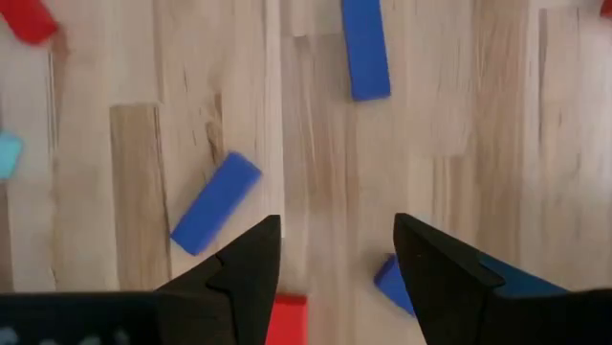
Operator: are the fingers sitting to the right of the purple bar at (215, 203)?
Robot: Yes.
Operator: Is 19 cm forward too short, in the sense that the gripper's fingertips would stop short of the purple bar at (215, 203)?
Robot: No.
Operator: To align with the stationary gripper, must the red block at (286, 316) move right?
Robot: Yes.
